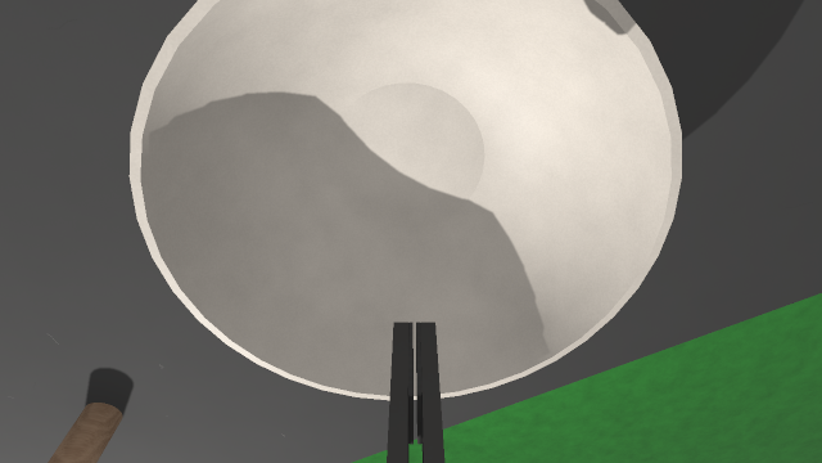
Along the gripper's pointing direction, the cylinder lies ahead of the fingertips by 9 cm.
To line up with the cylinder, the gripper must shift left.
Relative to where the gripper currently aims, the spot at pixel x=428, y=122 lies 1 cm right and 2 cm up.
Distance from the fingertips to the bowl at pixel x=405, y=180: 10 cm.
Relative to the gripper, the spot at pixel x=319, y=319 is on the left.
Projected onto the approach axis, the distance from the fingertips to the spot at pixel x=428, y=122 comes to 10 cm.
